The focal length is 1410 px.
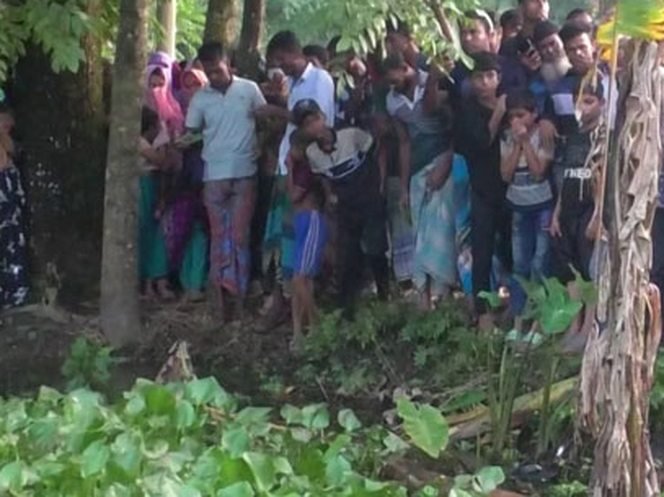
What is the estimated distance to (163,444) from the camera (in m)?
4.89

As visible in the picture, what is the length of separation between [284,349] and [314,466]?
134 inches

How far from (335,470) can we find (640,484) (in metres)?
1.01

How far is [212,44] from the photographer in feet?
30.7

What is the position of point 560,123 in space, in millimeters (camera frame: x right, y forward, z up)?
(1159, 7130, 642)

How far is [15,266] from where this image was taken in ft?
30.6

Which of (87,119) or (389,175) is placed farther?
(87,119)

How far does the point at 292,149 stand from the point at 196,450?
3.51 metres

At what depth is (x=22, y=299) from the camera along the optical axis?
9.40m

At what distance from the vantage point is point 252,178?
8.79 metres

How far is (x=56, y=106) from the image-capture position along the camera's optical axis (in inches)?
386

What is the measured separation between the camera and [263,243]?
8.87 m

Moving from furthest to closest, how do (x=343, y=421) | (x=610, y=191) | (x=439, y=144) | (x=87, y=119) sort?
(x=87, y=119), (x=439, y=144), (x=343, y=421), (x=610, y=191)

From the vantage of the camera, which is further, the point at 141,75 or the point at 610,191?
the point at 141,75

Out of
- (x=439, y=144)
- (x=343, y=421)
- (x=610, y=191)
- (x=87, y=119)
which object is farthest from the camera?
(x=87, y=119)

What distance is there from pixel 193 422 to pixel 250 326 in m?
3.58

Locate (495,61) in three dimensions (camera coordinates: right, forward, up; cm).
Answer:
(88, 764, 102)

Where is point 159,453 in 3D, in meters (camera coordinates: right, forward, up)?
(-0.54, 4.61, -0.65)

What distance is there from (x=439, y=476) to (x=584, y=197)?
2.16 metres

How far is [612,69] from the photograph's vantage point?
12.9 feet

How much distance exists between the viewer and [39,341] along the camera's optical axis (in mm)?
8514

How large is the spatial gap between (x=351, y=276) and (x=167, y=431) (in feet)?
11.0

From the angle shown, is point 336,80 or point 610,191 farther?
point 336,80
